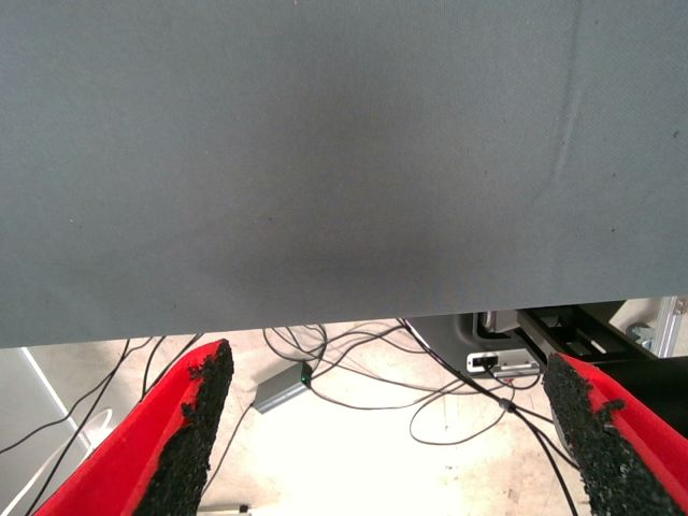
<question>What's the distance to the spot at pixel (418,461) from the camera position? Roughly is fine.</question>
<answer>65 in</answer>
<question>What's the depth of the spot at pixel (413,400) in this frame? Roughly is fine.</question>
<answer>58 in</answer>
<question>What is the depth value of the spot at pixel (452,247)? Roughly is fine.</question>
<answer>8 in</answer>
